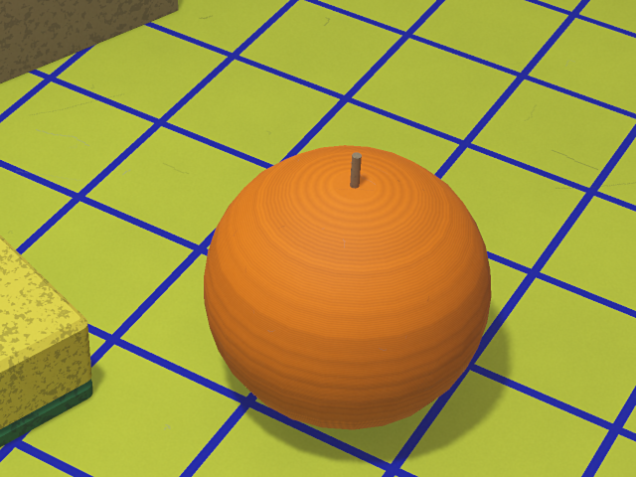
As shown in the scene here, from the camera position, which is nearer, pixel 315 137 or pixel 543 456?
pixel 543 456

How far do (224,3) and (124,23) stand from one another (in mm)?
42

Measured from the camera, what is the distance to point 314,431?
1.511 feet

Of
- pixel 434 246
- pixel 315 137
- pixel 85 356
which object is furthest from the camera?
pixel 315 137

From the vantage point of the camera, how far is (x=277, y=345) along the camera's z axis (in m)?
0.42

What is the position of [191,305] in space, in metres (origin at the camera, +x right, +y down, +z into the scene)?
(-0.039, 0.021, 0.496)

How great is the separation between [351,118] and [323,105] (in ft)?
0.04

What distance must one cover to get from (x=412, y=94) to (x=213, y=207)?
3.71 inches

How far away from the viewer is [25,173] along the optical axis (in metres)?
0.54

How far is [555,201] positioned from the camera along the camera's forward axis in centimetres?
54.0

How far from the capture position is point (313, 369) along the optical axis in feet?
1.38

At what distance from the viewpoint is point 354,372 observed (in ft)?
1.37

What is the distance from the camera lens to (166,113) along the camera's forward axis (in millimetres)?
567

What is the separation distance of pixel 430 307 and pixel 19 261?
0.12 m

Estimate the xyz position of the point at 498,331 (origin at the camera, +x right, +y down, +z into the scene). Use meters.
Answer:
(0.055, 0.028, 0.494)

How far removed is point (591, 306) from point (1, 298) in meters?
0.18

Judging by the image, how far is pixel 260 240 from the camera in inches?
16.66

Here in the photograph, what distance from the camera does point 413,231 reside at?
421mm

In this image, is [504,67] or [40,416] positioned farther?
[504,67]

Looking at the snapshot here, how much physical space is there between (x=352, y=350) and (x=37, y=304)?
9.4 cm

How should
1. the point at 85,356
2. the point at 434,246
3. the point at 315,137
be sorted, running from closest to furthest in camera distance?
the point at 434,246, the point at 85,356, the point at 315,137

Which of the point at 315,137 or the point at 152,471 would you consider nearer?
the point at 152,471

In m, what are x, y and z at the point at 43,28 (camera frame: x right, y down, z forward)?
(-0.097, -0.074, 0.574)
